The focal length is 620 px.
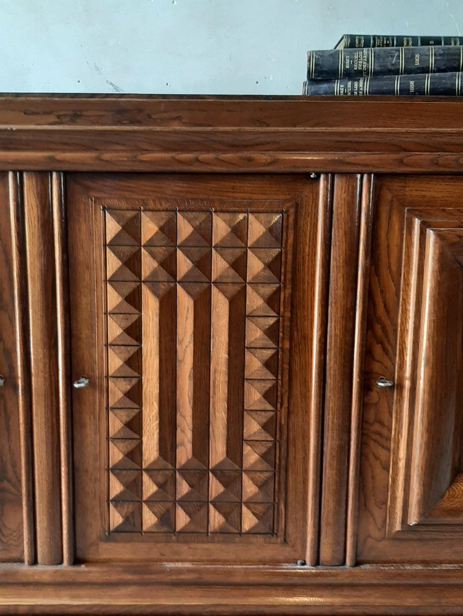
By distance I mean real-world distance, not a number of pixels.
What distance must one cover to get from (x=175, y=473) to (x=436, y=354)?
0.31m

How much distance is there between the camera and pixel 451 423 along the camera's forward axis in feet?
2.19

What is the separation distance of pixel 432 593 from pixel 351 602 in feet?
0.30

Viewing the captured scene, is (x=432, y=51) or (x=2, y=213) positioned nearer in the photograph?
(x=2, y=213)

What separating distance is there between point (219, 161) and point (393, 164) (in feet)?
0.57

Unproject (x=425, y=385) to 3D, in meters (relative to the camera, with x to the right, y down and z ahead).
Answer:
(0.21, 0.08, 0.66)

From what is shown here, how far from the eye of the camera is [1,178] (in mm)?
645

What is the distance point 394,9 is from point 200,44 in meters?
0.32

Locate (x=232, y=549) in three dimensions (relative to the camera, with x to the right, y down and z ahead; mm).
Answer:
(2, 272, 679)

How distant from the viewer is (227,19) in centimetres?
106

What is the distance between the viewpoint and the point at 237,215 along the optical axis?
657 millimetres

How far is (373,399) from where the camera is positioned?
68cm

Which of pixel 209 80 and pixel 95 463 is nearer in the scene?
pixel 95 463

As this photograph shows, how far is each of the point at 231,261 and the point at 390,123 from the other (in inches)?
8.2

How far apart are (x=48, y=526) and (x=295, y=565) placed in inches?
11.0

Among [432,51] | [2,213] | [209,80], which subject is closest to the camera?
[2,213]

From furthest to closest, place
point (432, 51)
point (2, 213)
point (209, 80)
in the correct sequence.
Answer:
point (209, 80) → point (432, 51) → point (2, 213)

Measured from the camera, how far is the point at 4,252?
0.65m

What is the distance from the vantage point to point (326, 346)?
2.20ft

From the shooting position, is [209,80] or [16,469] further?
[209,80]

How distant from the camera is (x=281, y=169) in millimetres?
649

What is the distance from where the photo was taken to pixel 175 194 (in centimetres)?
66

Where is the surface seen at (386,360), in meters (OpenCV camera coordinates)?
(0.17, 0.06, 0.68)
